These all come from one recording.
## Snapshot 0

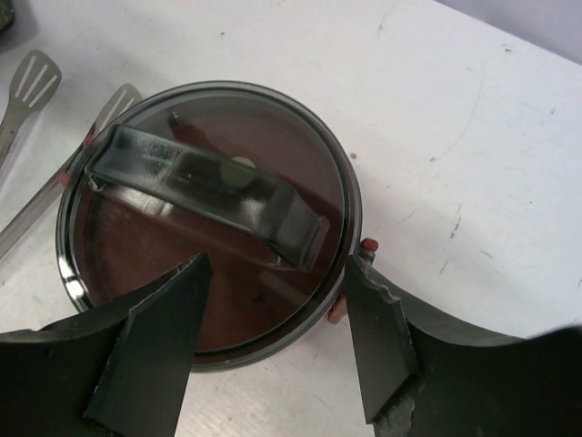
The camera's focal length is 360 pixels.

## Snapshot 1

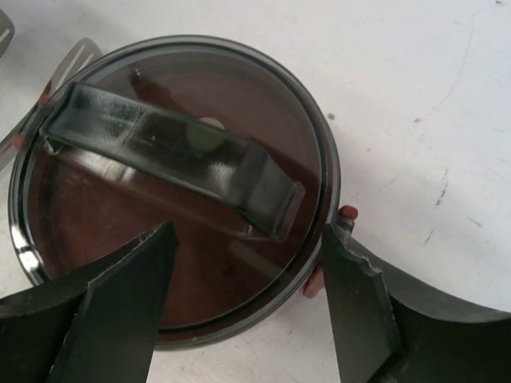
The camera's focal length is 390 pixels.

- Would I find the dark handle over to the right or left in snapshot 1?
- Left.
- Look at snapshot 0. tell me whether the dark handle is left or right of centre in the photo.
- Left.
